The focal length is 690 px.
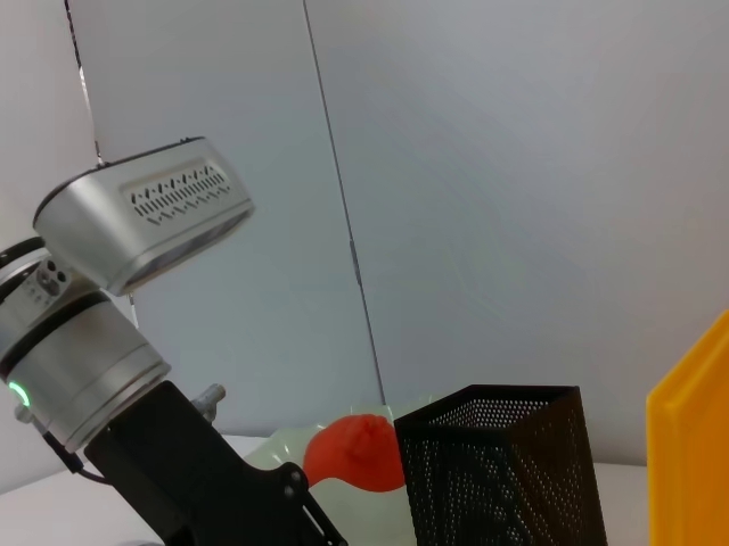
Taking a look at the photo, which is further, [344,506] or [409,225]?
[409,225]

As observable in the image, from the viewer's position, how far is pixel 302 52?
0.695 meters

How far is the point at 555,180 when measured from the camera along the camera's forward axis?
54.4cm

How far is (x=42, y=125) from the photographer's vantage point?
902 millimetres

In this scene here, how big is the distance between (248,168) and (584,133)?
0.393 metres

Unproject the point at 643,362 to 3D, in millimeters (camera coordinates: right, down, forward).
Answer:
(205, 66, 525)

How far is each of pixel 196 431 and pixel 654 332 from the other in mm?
346

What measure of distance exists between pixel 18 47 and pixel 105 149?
16.1 cm

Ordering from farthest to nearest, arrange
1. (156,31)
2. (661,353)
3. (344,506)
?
1. (156,31)
2. (661,353)
3. (344,506)

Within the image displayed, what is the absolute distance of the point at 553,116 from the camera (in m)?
0.536

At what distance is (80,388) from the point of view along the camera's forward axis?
1.041 ft

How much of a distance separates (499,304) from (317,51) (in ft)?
1.009

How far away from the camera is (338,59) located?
2.189ft

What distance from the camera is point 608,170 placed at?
1.690 feet

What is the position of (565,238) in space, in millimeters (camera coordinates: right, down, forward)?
(153, -29, 547)

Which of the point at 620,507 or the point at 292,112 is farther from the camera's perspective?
the point at 292,112

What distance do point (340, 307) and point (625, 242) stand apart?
1.022 feet

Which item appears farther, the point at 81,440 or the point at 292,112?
the point at 292,112

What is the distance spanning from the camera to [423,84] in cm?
60.9

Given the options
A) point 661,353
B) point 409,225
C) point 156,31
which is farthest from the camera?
point 156,31

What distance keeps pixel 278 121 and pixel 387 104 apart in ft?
0.490

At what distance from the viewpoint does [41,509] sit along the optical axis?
72.3cm

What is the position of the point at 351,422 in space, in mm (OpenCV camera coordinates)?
(-16, 116, 540)
